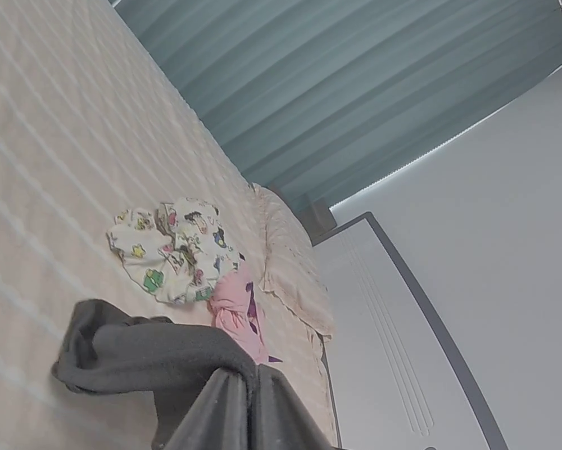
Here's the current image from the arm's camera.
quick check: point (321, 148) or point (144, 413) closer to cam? point (144, 413)
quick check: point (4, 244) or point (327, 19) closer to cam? point (4, 244)
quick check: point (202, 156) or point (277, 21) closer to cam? point (202, 156)
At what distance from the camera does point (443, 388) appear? approximately 729mm
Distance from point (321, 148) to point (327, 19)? approximately 744mm
